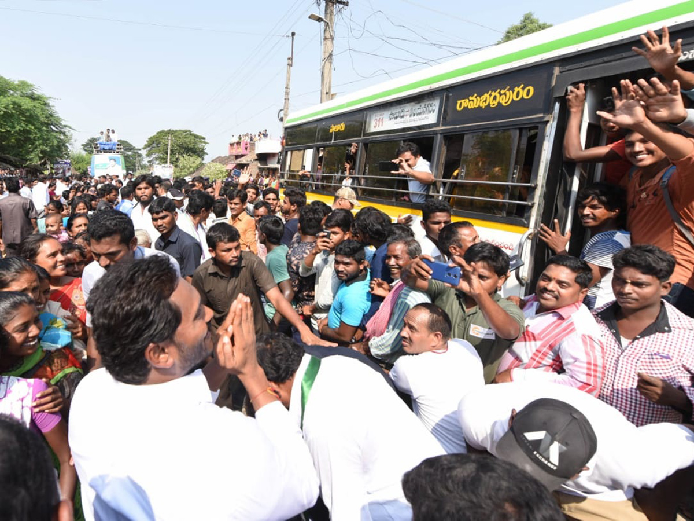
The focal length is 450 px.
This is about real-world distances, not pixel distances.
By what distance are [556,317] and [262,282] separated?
82.0 inches

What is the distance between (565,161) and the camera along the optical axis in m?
3.99

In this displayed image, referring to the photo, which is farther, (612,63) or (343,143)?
(343,143)

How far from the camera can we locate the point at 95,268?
10.2ft

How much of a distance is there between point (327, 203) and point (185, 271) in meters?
4.48

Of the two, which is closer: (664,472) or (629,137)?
(664,472)

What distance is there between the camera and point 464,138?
5.10 metres

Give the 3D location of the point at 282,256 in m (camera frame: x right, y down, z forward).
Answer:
(-0.62, -0.04, 4.32)

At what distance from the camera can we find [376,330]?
10.1 ft

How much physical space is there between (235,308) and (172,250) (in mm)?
3180

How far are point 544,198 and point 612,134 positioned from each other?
2.56 feet

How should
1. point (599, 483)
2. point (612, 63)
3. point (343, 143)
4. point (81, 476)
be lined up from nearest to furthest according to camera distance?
point (81, 476) < point (599, 483) < point (612, 63) < point (343, 143)

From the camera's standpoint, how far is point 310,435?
5.01ft

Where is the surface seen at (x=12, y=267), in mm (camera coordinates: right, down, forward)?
(-1783, 35, 2395)

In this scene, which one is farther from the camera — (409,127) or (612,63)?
(409,127)

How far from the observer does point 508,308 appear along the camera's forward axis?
260 cm

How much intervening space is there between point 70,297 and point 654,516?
11.8ft

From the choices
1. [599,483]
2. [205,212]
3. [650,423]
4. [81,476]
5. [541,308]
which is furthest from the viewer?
[205,212]

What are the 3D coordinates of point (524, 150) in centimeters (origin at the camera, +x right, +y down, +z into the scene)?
(171, -106, 432)

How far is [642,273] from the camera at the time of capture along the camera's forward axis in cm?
223

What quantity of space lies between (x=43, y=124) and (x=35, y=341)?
44917mm

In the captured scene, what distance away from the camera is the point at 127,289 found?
134cm

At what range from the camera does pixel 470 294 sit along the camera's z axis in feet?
8.36
